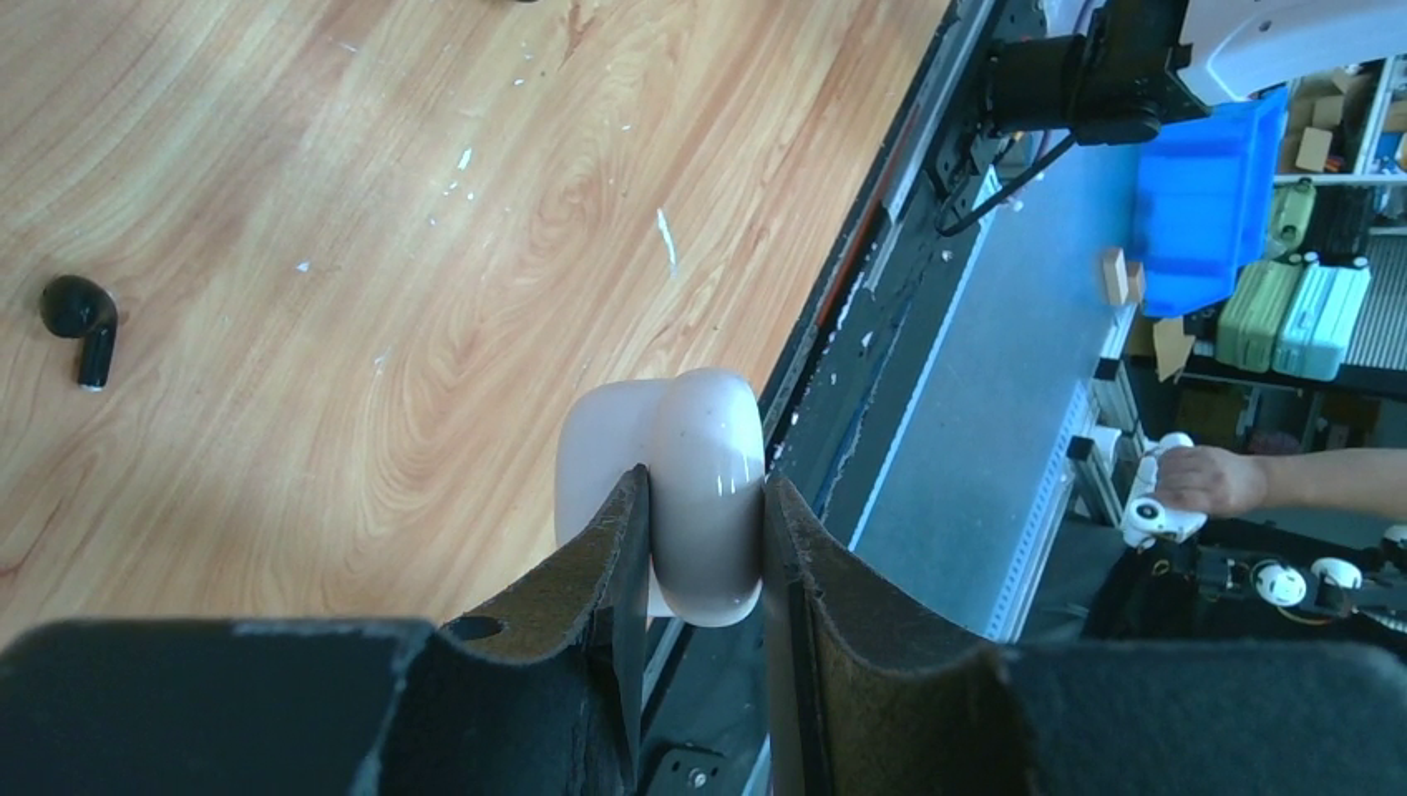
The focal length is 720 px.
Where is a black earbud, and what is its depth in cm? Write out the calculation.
Pixel: (80, 317)
Opposite edges: (58, 277), (110, 368)
Apparent size = sqrt((110 - 58)^2 + (368 - 277)^2) = 105 px
Physical size ≈ 2.7 cm
Distance from the camera = focal length * physical size / apparent size = 720 * 2.7 / 105 = 18.5 cm
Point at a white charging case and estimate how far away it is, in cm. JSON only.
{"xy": [710, 498], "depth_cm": 13.2}
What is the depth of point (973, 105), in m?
0.521
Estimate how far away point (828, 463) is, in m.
0.484
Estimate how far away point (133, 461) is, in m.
0.211
